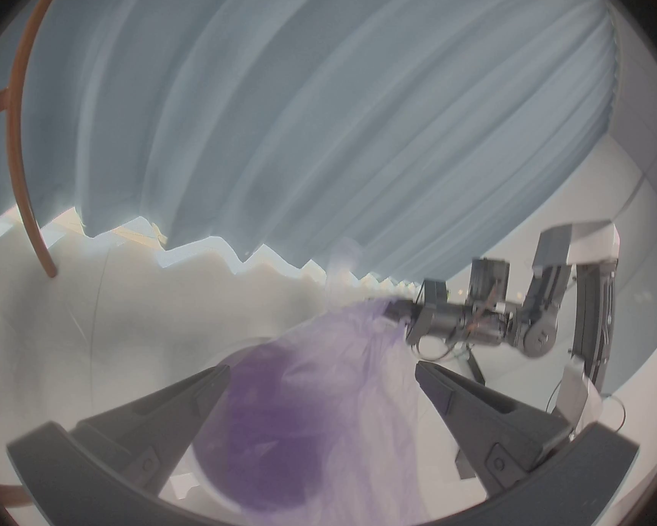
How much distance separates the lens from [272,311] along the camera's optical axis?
57.7 cm

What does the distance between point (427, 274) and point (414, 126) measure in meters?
1.099

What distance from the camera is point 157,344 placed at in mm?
307

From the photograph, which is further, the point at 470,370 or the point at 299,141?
the point at 470,370

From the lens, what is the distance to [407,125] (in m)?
0.432

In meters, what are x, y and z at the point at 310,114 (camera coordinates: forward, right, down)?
(0.355, -0.034, -0.312)

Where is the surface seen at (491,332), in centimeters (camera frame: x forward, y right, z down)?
(21.8, 22.6, 9.3)

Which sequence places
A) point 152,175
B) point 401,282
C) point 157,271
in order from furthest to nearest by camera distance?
point 401,282, point 157,271, point 152,175

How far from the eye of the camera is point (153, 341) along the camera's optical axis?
1.000 feet

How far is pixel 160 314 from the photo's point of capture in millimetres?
345

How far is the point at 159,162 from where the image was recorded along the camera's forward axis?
308mm

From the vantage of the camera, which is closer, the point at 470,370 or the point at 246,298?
the point at 246,298

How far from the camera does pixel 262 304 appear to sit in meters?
0.567

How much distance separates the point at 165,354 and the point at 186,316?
104 millimetres

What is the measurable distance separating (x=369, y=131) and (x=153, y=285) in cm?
66.1

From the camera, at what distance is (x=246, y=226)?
1.688 ft

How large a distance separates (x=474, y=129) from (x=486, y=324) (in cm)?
61.3

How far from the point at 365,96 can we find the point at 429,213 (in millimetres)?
588

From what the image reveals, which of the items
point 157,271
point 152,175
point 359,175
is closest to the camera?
point 152,175

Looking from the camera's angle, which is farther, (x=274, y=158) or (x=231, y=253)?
(x=231, y=253)

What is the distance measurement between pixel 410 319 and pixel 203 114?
1.487ft

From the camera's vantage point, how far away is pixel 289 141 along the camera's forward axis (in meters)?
0.390

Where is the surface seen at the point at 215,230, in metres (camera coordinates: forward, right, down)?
(0.530, -0.335, -0.098)
